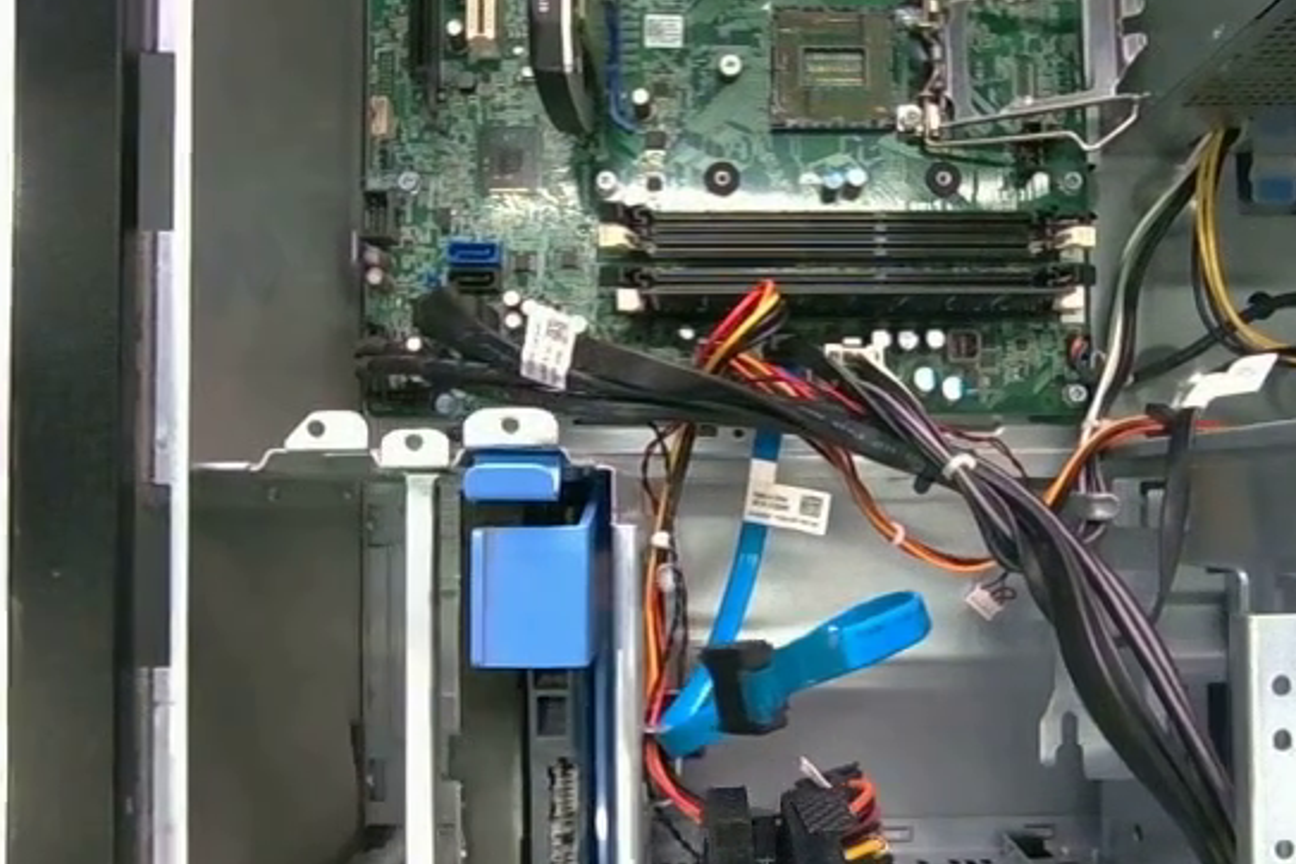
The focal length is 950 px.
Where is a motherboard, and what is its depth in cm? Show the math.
Position in the image: (657, 99)
Edge pixels: (369, 131), (1095, 154)
Size in the image = √((1095 − 369)² + (154 − 131)²) = 726 px
Real size ≈ 24.4 cm
Depth = focal length × real size ÷ size in the image = 950 × 24.4 ÷ 726 = 31.9 cm
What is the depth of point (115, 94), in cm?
15.9
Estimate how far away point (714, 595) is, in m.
0.326
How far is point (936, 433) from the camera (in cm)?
25.3
